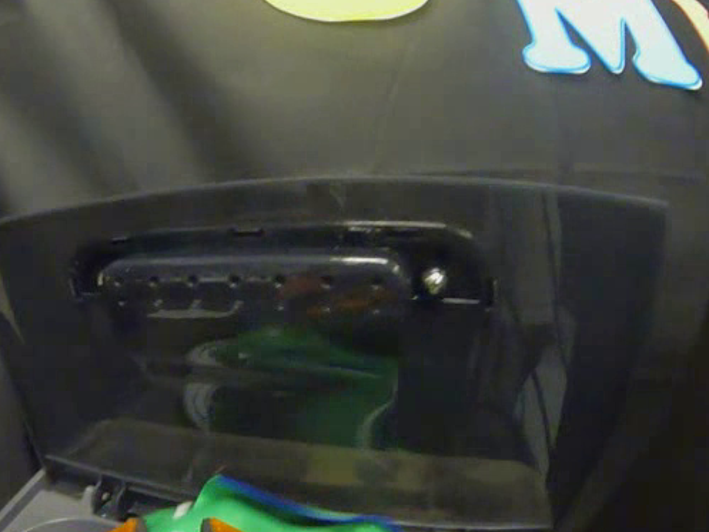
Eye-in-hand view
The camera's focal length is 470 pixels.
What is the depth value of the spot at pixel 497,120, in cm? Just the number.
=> 66.2
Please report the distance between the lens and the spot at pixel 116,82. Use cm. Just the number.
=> 57.5
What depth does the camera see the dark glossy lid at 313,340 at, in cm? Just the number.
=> 21.9
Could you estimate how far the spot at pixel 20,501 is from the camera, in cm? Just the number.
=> 23.0
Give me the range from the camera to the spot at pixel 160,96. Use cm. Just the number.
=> 60.4
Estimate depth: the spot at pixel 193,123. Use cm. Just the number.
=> 62.4
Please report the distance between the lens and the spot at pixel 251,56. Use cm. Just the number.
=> 61.4
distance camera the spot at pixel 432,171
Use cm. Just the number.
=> 67.6
